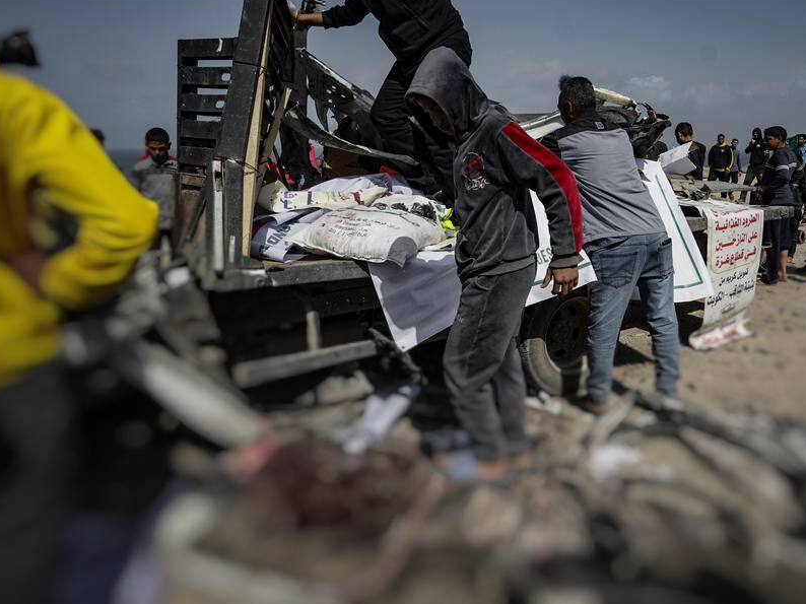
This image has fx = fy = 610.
Looking at this photo, what's the depth of the man in blue jeans at (x=615, y=240)? Tell me briefly. -> That's 302 centimetres.
Is the sack with arabic text at (x=371, y=235) less than 130 centimetres out from the lens? -> No.
Please report the distance between the lens and the person in dark jacket standing at (x=494, y=248). Tell me briefly. -> 240 centimetres, roughly.
Could you tell me how far apart the man in blue jeans at (x=615, y=240) and the sack with arabic text at (x=371, y=235) really are? Tell me briefly. -> Best guess: 120 centimetres.
At what distance from the camera does the spot at (x=281, y=501) appear? Tell me briefly. -> Somewhere near 149 centimetres.
distance from the person in dark jacket standing at (x=494, y=248) to the spot at (x=8, y=486)? Tell me briefly. -> Straight line: 160 centimetres.
What's the as-the-crow-flies distance from the spot at (x=281, y=501) to the spot at (x=260, y=461)? Tell me briefly. -> Close to 12 centimetres.
